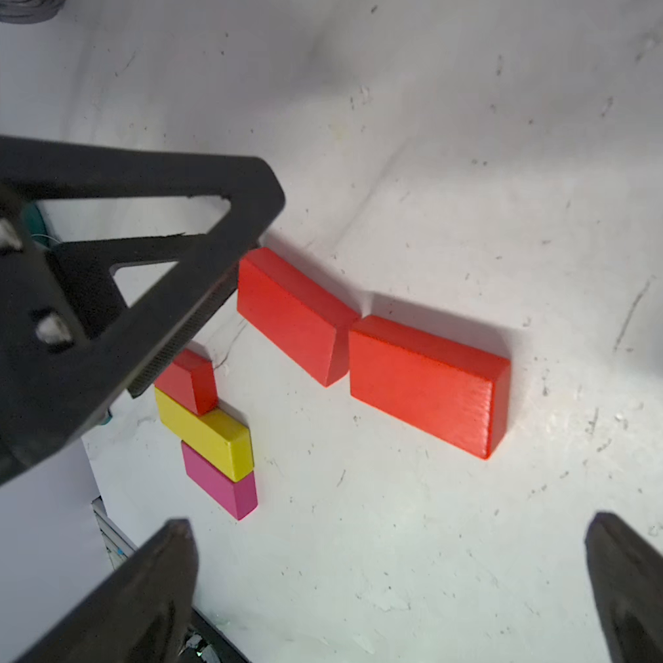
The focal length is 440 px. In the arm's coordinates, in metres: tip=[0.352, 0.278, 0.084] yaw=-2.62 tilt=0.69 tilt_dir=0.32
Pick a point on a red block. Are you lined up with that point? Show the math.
Red block: at (431, 381)
Where the gripper would land if it went straight down: (505, 414)
Gap right in the picture ≈ -0.024 m
Gap up in the picture ≈ 0.005 m
Picture right, in the arm's axes = (cos(yaw), sin(yaw)) = (cos(-2.62), sin(-2.62)) = (-0.867, -0.498)
Picture up, in the arm's axes = (-sin(yaw), cos(yaw)) = (0.498, -0.867)
Move = gap right * picture right + gap up * picture up = -0.024 * (-0.867, -0.498) + 0.005 * (0.498, -0.867) = (0.023, 0.008) m
Target = tip + move = (0.352, 0.278) + (0.023, 0.008) = (0.375, 0.286) m
Length of the move = sqrt(0.023^2 + 0.008^2) = 0.024 m
Lined up (within 0.02 m)? 0.024 >= 0.02, so no
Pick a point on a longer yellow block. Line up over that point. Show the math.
Longer yellow block: at (213, 433)
Where the gripper would land if it went straight down: (505, 414)
Gap right in the picture ≈ -0.175 m
Gap up in the picture ≈ -0.084 m
Picture right, in the arm's axes = (cos(yaw), sin(yaw)) = (cos(-2.62), sin(-2.62)) = (-0.867, -0.498)
Picture up, in the arm's axes = (-sin(yaw), cos(yaw)) = (0.498, -0.867)
Move = gap right * picture right + gap up * picture up = -0.175 * (-0.867, -0.498) + (-0.084) * (0.498, -0.867) = (0.110, 0.160) m
Target = tip + move = (0.352, 0.278) + (0.110, 0.160) = (0.462, 0.438) m
Length of the move = sqrt(0.110^2 + 0.160^2) = 0.194 m
Already lined up (within 0.02 m)? 0.194 >= 0.02, so no
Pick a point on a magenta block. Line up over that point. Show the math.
Magenta block: at (235, 496)
Where the gripper would land if it went straight down: (505, 414)
Gap right in the picture ≈ -0.162 m
Gap up in the picture ≈ -0.121 m
Picture right, in the arm's axes = (cos(yaw), sin(yaw)) = (cos(-2.62), sin(-2.62)) = (-0.867, -0.498)
Picture up, in the arm's axes = (-sin(yaw), cos(yaw)) = (0.498, -0.867)
Move = gap right * picture right + gap up * picture up = -0.162 * (-0.867, -0.498) + (-0.121) * (0.498, -0.867) = (0.080, 0.186) m
Target = tip + move = (0.352, 0.278) + (0.080, 0.186) = (0.432, 0.464) m
Length of the move = sqrt(0.080^2 + 0.186^2) = 0.202 m
Already lined up (within 0.02 m)? 0.202 >= 0.02, so no
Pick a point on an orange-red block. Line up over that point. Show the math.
Orange-red block: at (187, 381)
Where the gripper would land if it went straight down: (505, 414)
Gap right in the picture ≈ -0.196 m
Gap up in the picture ≈ -0.058 m, after correcting for the viewing angle (in raw pixels, the point is above the landing spot)
Picture right, in the arm's axes = (cos(yaw), sin(yaw)) = (cos(-2.62), sin(-2.62)) = (-0.867, -0.498)
Picture up, in the arm's axes = (-sin(yaw), cos(yaw)) = (0.498, -0.867)
Move = gap right * picture right + gap up * picture up = -0.196 * (-0.867, -0.498) + (-0.058) * (0.498, -0.867) = (0.141, 0.148) m
Target = tip + move = (0.352, 0.278) + (0.141, 0.148) = (0.493, 0.426) m
Length of the move = sqrt(0.141^2 + 0.148^2) = 0.204 m
Already lined up (within 0.02 m)? 0.204 >= 0.02, so no
